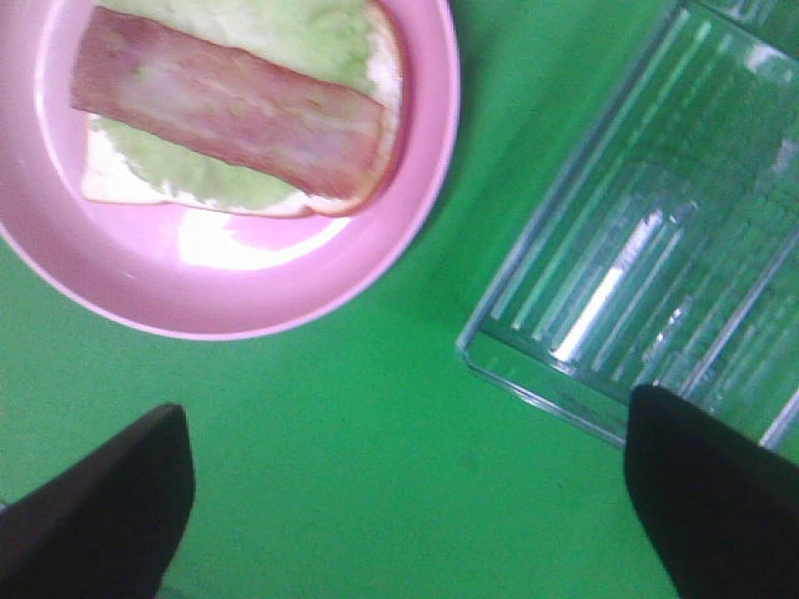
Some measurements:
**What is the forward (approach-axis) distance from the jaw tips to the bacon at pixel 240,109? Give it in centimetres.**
16.1 cm

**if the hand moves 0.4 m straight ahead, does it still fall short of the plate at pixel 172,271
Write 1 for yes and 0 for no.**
0

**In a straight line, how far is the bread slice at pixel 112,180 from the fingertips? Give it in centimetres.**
20.3 cm

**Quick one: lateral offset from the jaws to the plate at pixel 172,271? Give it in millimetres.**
Left 101 mm

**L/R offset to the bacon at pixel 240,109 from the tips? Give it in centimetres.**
Left 6.1 cm

